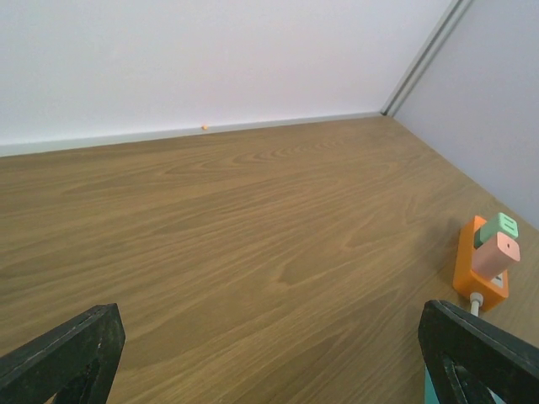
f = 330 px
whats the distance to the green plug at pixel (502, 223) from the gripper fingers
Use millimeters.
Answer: 422 mm
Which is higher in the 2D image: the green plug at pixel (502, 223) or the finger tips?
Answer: the green plug at pixel (502, 223)
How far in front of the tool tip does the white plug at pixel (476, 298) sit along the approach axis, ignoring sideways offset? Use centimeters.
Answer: 22.6 cm
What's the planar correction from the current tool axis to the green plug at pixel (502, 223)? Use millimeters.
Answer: 288 mm right, then 122 mm down
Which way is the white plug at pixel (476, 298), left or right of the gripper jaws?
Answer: right
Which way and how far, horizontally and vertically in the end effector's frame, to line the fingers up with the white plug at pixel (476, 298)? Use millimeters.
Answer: 241 mm right, then 190 mm down
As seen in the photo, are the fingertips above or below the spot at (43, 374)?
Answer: above
